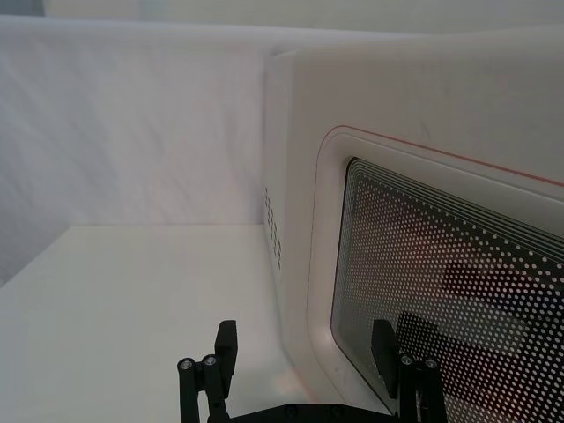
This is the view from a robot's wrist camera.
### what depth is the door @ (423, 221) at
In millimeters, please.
149 mm

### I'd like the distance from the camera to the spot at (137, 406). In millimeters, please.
266 mm

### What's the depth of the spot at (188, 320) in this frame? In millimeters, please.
358 mm

